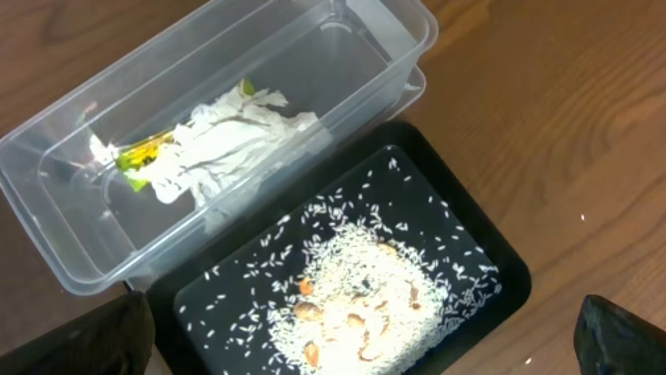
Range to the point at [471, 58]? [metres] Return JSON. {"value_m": 0.429}
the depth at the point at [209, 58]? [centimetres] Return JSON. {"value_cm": 37.7}
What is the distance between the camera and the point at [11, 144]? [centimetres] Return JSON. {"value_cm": 31.0}
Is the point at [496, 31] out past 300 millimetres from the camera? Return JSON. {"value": true}
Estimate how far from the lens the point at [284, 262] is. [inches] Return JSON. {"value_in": 15.2}
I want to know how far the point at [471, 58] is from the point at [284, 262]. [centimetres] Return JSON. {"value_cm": 27.4}
